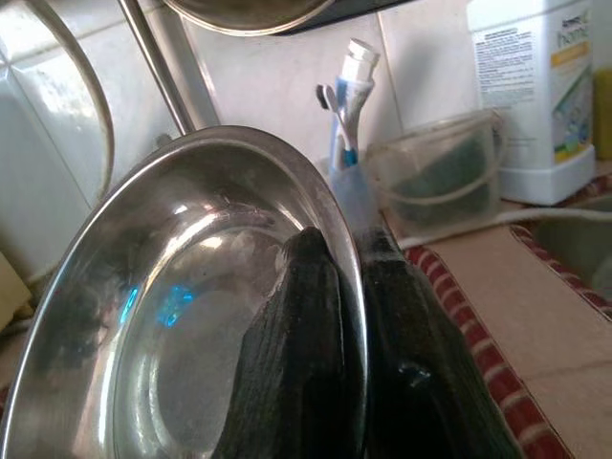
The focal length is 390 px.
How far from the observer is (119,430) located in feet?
0.530

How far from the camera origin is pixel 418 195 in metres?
0.330

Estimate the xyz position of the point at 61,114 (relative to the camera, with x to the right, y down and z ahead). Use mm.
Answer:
(-265, -119, 417)

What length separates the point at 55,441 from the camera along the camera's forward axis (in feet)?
0.504

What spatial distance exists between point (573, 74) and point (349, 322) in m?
0.345

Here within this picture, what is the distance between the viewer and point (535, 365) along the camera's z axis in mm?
205

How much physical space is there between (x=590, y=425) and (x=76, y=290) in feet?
0.765

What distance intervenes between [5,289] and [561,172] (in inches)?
23.35

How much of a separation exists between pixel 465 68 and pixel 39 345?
0.412 meters

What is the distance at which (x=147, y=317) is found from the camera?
0.177 m

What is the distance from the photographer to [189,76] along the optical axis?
0.396 metres

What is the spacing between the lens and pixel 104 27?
385 millimetres

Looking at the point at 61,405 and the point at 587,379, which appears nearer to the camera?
the point at 61,405

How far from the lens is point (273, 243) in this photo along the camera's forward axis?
5.90 inches

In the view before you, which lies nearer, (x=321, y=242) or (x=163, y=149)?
(x=321, y=242)

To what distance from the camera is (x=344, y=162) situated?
0.367 m

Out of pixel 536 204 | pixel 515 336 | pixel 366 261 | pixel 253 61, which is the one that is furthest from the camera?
pixel 253 61

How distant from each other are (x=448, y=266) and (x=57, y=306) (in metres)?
0.264

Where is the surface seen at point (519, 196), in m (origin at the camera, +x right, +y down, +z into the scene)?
(0.196, -0.026, 0.353)

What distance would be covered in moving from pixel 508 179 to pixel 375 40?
0.186m

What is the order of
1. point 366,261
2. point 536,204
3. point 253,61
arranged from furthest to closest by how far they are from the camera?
point 253,61
point 536,204
point 366,261

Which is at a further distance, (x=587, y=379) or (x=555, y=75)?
(x=555, y=75)

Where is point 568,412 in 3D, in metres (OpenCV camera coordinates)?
(0.121, 0.087, 0.177)
